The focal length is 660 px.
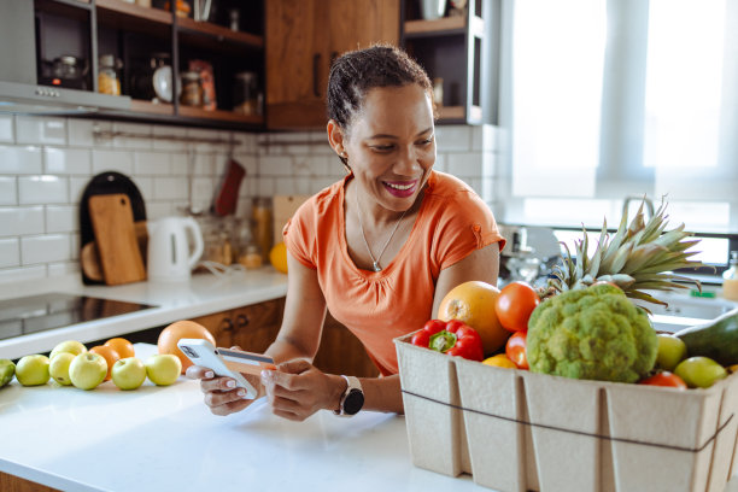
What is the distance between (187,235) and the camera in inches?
129

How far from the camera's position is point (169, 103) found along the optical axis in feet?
9.56

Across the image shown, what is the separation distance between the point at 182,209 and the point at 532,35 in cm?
192

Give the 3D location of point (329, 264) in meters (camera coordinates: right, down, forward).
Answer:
(-0.10, 0.05, 1.63)

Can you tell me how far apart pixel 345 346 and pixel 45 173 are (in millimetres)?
1445

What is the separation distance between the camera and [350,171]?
171cm

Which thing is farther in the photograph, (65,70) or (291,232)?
(65,70)

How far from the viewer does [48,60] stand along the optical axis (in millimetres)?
2605

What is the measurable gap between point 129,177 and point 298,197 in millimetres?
854

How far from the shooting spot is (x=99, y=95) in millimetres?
2311

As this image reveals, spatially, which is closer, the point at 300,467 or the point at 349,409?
the point at 300,467

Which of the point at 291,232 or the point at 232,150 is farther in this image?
the point at 232,150

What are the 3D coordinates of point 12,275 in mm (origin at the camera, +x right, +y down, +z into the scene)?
(-1392, 115, 2596)

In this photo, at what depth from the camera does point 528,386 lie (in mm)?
841

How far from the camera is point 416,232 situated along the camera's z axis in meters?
1.49

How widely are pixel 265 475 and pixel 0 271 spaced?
2.01 meters

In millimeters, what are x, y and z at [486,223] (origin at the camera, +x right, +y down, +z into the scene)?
(257, -49, 1454)

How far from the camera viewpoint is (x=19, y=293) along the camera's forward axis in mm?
2541

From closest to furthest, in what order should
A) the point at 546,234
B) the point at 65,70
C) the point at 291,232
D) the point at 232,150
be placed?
1. the point at 291,232
2. the point at 65,70
3. the point at 546,234
4. the point at 232,150

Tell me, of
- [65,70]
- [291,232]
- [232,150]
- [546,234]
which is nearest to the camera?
[291,232]

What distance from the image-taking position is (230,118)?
125 inches

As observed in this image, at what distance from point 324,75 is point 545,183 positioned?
1.20m

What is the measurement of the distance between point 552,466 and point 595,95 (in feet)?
8.52
